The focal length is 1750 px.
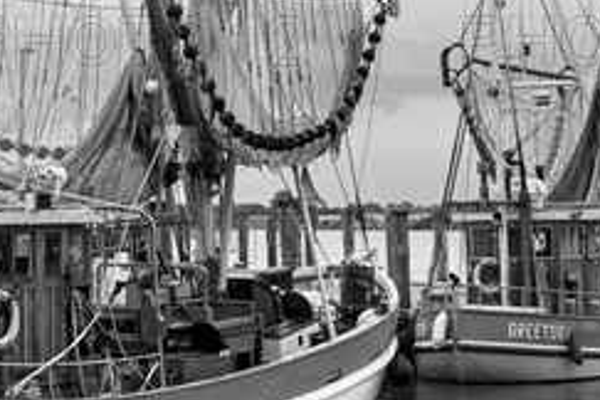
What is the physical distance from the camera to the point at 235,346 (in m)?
27.7

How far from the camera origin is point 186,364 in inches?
1043

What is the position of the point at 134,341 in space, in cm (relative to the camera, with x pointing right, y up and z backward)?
(-247, -212, -2613)

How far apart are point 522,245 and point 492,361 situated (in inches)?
104

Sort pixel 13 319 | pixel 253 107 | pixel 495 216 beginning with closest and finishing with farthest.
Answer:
pixel 13 319, pixel 253 107, pixel 495 216

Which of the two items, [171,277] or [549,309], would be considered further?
[549,309]

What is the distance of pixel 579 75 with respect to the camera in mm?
43686

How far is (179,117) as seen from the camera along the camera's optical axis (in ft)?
88.9

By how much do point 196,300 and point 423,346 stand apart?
37.6 feet

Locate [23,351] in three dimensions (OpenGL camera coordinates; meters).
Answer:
(-3.80, -2.09, -23.99)

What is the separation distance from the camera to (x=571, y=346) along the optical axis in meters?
39.9

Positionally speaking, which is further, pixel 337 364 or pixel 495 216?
pixel 495 216

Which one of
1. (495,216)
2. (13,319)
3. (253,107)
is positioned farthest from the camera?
(495,216)

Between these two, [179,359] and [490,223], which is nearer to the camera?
[179,359]

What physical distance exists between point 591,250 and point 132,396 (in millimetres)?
19619

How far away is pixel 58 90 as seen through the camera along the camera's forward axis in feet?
93.6

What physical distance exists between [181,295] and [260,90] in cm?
376

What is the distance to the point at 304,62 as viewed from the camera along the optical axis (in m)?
29.9

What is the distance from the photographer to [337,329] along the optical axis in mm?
32402

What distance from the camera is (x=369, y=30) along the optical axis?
31.9 metres

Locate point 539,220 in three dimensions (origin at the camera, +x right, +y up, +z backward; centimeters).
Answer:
(547, -47, -4041)

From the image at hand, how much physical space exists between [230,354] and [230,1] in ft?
18.9

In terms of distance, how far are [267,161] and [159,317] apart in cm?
418
